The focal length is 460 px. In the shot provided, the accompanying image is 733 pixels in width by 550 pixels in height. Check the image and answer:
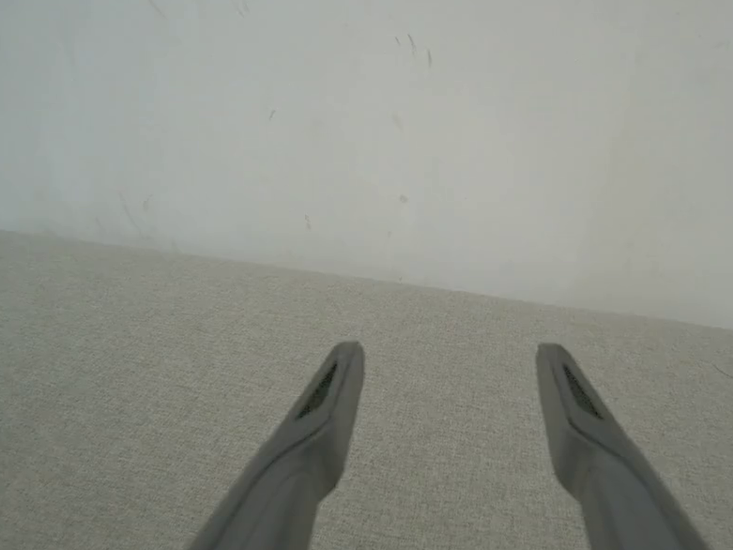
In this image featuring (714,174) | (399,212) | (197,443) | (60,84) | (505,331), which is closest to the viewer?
(197,443)

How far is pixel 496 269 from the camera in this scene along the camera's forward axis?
55.9cm

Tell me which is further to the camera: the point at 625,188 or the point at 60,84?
the point at 60,84

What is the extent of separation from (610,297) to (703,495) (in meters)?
0.328

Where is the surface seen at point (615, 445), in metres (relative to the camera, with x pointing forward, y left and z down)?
(0.071, -0.042, 0.029)

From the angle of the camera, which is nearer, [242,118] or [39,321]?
[39,321]

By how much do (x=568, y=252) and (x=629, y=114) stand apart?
163mm

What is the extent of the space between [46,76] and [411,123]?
0.454 meters

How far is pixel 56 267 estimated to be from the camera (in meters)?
0.494

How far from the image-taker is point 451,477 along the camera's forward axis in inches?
9.86

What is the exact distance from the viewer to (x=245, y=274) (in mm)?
481

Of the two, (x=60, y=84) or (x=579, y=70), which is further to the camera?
(x=60, y=84)

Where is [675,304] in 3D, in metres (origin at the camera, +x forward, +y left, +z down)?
(0.504, -0.372, 0.035)

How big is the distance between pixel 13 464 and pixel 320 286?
24.9 cm

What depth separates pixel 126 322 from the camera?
1.283 ft

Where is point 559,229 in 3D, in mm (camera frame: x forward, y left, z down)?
(508, -221, -53)

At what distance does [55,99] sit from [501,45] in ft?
1.796

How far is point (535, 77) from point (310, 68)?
0.235 metres

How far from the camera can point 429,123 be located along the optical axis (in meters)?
0.499

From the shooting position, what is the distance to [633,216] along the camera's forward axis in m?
0.472

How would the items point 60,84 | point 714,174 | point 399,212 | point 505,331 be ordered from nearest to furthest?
point 505,331, point 714,174, point 399,212, point 60,84

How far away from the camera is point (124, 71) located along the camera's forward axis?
58.9 centimetres

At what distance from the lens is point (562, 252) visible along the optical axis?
1.704 ft
